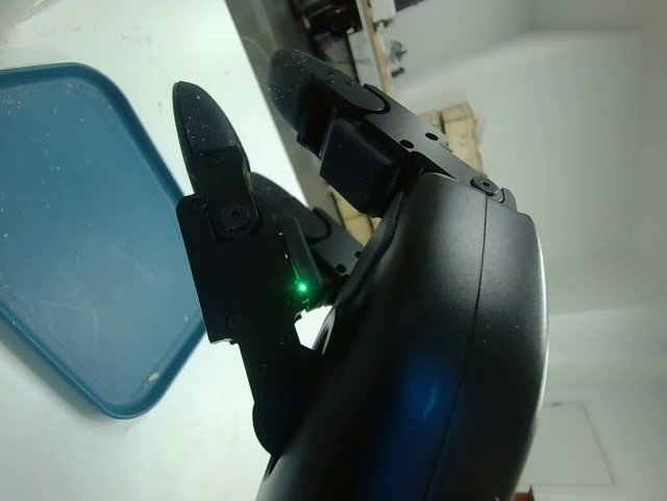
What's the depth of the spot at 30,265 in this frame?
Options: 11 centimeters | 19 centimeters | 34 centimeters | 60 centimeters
19 centimeters
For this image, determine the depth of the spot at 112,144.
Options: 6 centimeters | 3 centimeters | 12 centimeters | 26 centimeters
26 centimeters
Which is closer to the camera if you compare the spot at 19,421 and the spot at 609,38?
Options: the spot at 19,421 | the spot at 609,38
the spot at 19,421
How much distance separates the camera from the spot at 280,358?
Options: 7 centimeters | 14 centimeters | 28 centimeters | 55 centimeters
7 centimeters
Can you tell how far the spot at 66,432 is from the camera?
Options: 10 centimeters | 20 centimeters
20 centimeters
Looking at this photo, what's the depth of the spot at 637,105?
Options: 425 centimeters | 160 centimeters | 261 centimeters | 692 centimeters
261 centimeters
